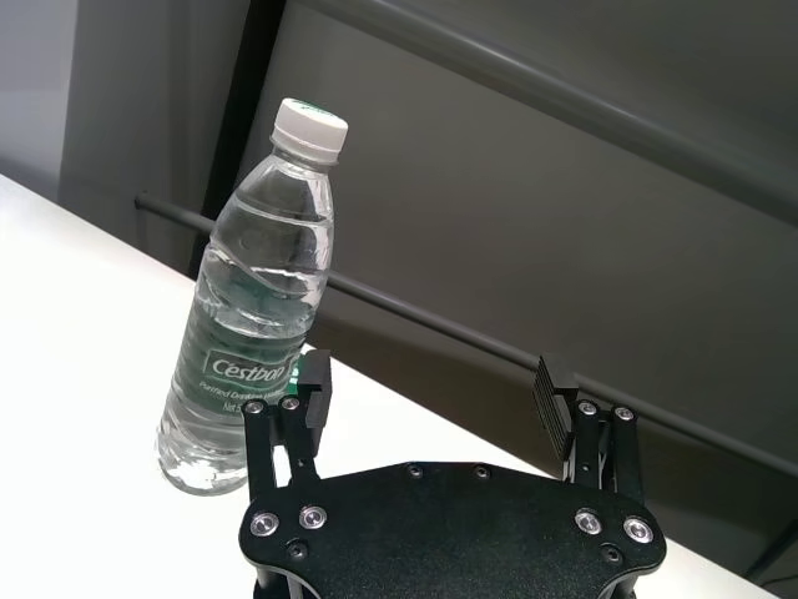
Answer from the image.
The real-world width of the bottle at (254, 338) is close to 5.9 centimeters.
